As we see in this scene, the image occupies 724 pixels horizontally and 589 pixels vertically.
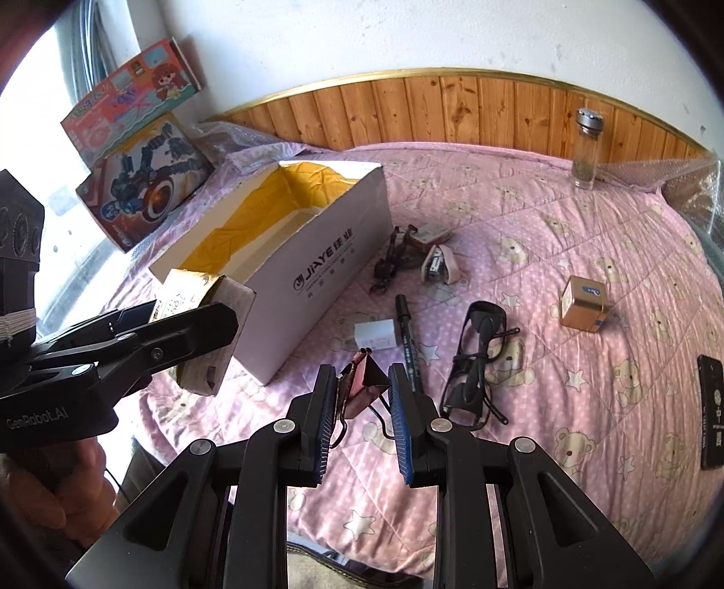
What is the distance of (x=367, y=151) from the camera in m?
0.718

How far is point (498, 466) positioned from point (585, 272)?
0.381m

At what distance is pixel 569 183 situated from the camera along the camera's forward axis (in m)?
0.460

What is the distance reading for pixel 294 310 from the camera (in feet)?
0.999

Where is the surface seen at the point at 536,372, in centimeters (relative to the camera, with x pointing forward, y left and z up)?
(24.4, -18.7, -7.6)

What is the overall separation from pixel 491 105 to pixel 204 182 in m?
0.943

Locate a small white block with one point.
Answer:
[376, 334]

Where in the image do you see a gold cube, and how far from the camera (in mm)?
[584, 304], 234 mm

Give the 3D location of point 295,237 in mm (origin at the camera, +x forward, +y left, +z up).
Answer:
(269, 64, 63)

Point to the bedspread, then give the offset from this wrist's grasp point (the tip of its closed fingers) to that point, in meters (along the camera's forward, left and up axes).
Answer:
(588, 227), offset (0.234, -0.414, 0.168)

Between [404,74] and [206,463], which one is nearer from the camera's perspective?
[206,463]

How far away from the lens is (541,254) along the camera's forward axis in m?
0.347

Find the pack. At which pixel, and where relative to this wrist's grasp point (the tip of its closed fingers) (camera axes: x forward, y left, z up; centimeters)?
[199,376], offset (-3.0, 6.7, 0.5)

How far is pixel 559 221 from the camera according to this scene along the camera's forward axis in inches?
15.25

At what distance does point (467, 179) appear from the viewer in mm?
521

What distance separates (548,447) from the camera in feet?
0.629

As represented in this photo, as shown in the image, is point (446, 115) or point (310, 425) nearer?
point (310, 425)

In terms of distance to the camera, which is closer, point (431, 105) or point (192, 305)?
point (192, 305)

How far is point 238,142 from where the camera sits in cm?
78.7

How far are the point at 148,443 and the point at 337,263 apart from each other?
34.8 centimetres

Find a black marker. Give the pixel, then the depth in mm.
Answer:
[407,335], 298 mm

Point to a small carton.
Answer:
(430, 234)

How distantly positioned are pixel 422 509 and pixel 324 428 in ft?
0.615
